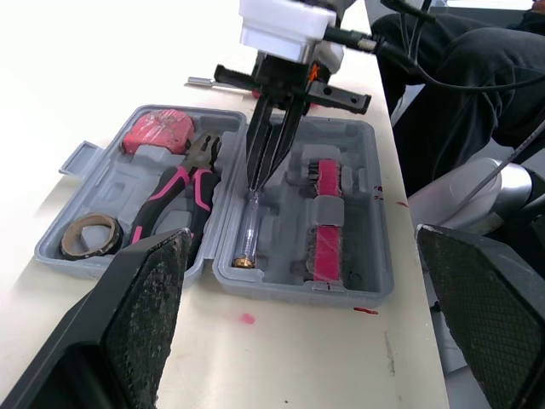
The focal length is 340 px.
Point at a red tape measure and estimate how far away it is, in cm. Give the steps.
Location: (157, 134)
Edges: (128, 132), (193, 132)
Apparent size = 193 - 128 = 65 px
Real size: about 5.9 cm
Distance = focal length * real size / apparent size = 340 * 5.9 / 65 = 30.9 cm
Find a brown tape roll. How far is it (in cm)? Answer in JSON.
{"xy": [88, 236], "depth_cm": 23.9}
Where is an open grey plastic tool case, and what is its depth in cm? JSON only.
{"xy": [362, 222], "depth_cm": 25.7}
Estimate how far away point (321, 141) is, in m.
0.321
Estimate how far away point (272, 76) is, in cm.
22.4
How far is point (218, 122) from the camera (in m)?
0.331
